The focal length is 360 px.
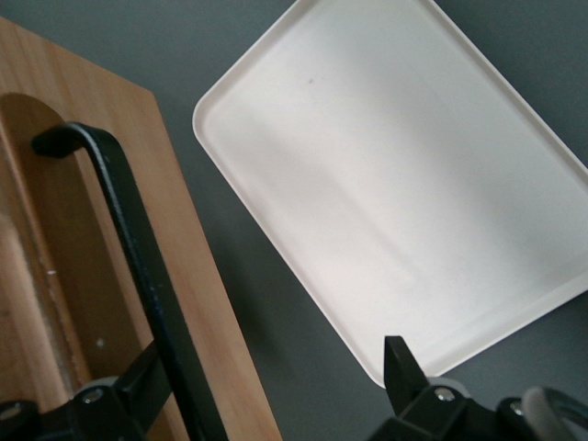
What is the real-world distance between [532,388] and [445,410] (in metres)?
0.322

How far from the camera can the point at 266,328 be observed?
1.308ft

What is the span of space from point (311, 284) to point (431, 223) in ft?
0.450

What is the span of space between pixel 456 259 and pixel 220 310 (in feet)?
0.764

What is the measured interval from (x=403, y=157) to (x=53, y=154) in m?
0.292

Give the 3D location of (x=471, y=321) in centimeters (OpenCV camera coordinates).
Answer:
(16.7, 9.7, 33.9)

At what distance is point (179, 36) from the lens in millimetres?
410

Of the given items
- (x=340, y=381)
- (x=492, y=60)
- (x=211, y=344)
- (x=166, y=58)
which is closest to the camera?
(x=211, y=344)

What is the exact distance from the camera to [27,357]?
0.119 m

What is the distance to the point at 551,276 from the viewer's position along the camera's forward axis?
319 millimetres

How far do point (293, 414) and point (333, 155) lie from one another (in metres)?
0.290

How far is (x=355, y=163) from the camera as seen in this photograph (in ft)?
1.187

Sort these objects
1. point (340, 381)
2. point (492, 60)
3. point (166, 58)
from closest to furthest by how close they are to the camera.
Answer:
point (492, 60) < point (340, 381) < point (166, 58)

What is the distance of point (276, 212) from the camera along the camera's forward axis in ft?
1.272

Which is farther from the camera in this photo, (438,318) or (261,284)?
(261,284)

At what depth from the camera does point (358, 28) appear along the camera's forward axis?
1.162 ft

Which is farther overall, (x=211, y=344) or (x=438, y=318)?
(x=438, y=318)

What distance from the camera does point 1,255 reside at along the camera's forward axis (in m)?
0.122

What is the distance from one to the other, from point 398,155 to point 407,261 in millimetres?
105

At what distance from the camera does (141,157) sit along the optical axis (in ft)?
0.669

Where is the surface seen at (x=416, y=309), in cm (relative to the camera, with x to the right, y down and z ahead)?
(11.8, 8.8, 35.2)

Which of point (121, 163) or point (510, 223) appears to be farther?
point (510, 223)

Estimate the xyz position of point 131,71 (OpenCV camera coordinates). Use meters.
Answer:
(-0.204, -0.184, 0.431)
